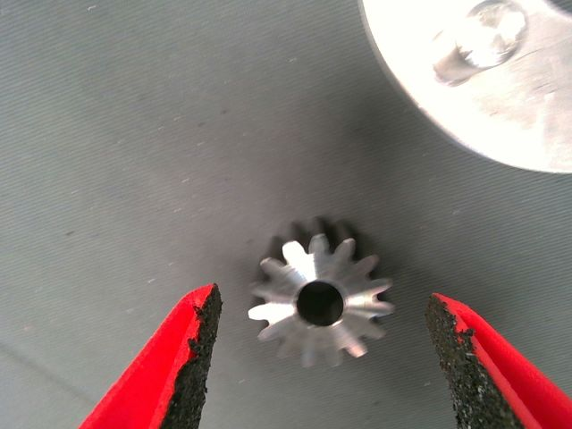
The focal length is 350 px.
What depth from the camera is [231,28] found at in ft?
0.356

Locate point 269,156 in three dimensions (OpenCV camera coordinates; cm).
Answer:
(-0.8, -2.1, 11.7)

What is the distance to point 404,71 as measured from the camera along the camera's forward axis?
0.346 ft

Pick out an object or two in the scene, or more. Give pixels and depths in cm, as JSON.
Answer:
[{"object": "bare pin", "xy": [483, 36], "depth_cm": 7.9}]

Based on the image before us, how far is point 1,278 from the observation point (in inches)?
5.11

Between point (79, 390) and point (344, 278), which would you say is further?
point (79, 390)

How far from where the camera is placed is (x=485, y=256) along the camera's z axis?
121 mm

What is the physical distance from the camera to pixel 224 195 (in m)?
0.120

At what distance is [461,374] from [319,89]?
89 mm

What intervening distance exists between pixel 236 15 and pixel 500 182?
101mm

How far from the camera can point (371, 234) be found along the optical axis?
12.1 cm

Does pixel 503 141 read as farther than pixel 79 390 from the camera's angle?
No

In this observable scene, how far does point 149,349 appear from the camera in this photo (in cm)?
6.9

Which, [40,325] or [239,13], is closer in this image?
[239,13]

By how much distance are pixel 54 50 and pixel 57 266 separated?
0.075m

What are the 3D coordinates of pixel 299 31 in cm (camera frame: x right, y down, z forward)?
(0.2, -5.8, 10.8)

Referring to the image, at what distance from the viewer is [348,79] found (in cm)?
11.0

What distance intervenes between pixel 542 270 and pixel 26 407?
0.679 feet
